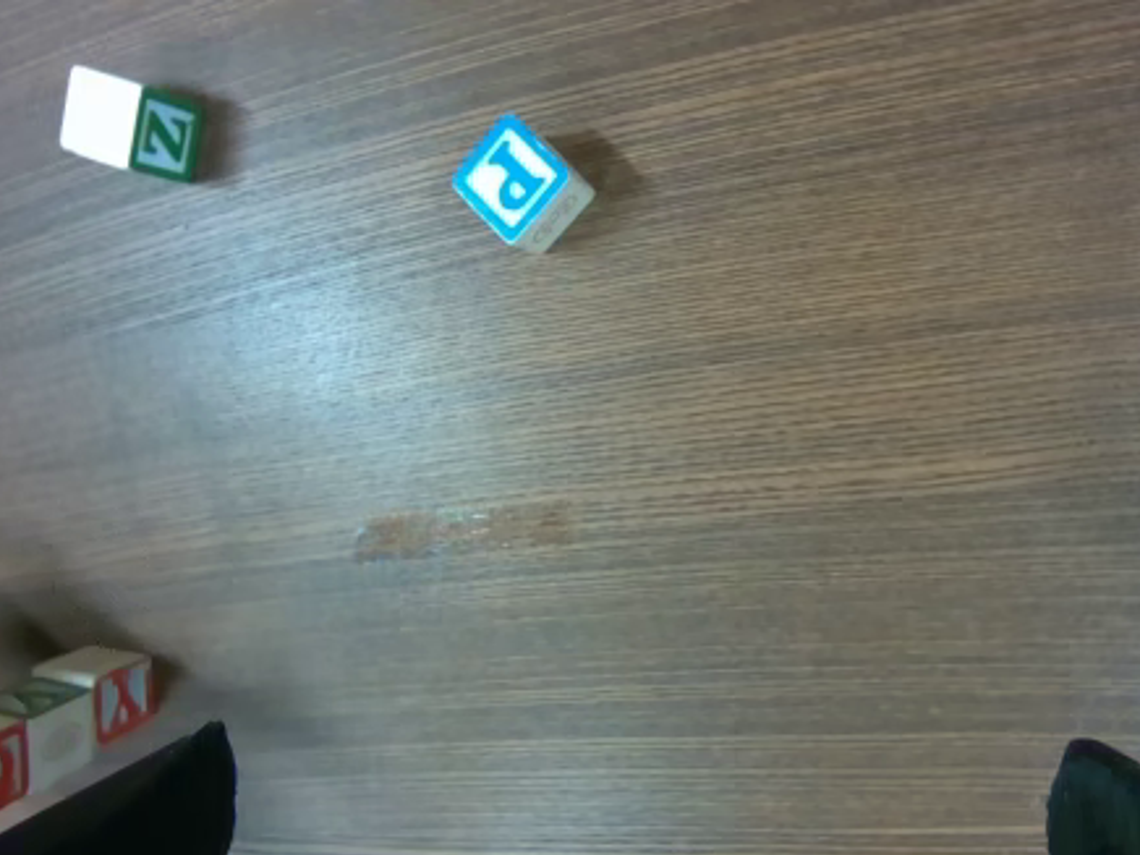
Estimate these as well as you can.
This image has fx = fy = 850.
For a viewer looking at a mirror reflection of this photo, which item sits on the left-hand side, the blue-framed cube at (521,184) or the wooden letter cube at (108,670)?
=> The blue-framed cube
Sweeping the wooden letter cube at (108,670) farther from the blue-framed cube at (521,184): fingers go on which side of the wooden letter cube at (108,670), right or left, in the camera view?
=> Right
